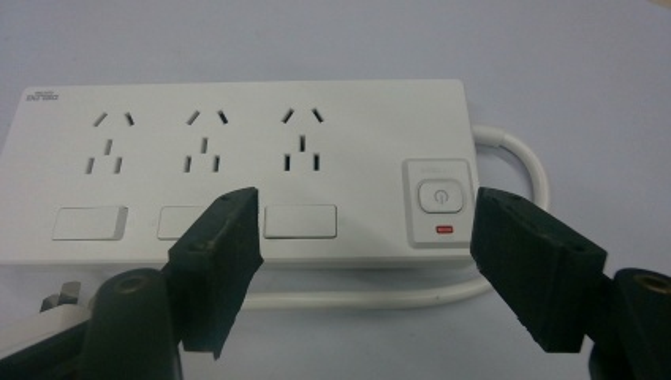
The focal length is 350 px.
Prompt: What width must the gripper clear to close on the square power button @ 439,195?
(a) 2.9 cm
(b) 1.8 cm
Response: b

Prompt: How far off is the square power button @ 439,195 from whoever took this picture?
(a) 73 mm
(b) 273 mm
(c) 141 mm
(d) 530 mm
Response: c

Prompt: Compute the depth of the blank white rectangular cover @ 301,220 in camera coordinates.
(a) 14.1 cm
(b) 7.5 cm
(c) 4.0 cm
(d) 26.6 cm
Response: a

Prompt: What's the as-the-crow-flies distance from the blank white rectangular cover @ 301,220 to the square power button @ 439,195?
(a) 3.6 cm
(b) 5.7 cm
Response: b

